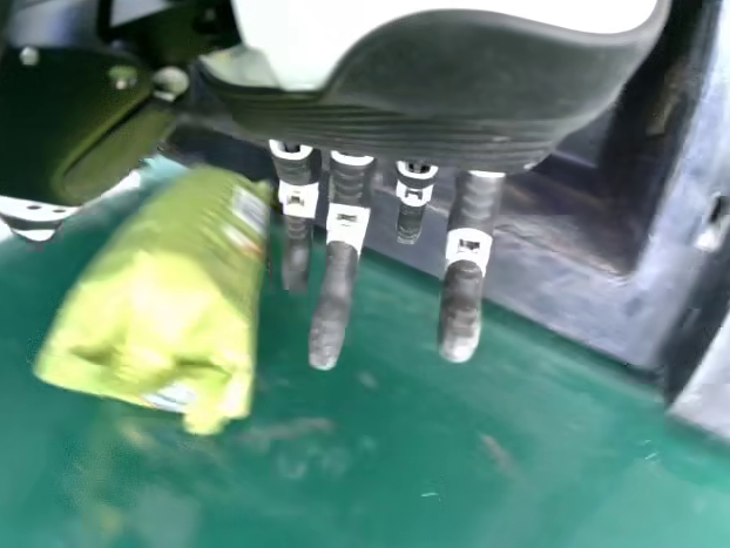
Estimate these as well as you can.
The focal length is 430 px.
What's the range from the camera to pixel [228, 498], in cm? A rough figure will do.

Approximately 11 centimeters.

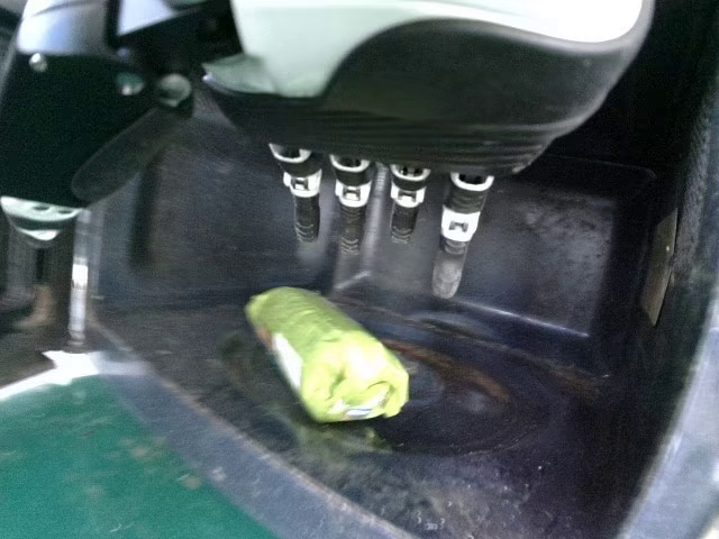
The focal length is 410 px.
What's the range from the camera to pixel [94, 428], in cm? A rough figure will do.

Approximately 19 centimeters.

